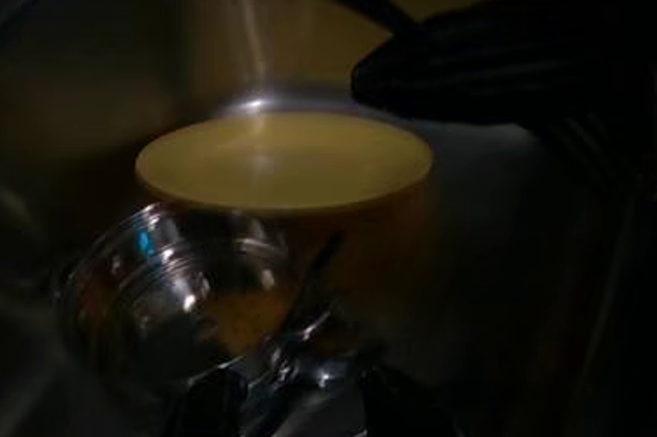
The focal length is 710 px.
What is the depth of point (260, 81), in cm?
58.9
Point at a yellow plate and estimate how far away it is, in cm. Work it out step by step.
Pixel: (271, 160)
Opposite edges: (137, 162), (431, 162)
Apparent size = 431 - 137 = 294 px
True size: about 21.3 cm
Distance from the camera = focal length * true size / apparent size = 710 * 21.3 / 294 = 51.4 cm
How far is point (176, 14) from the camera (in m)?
0.53
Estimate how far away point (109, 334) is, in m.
0.47
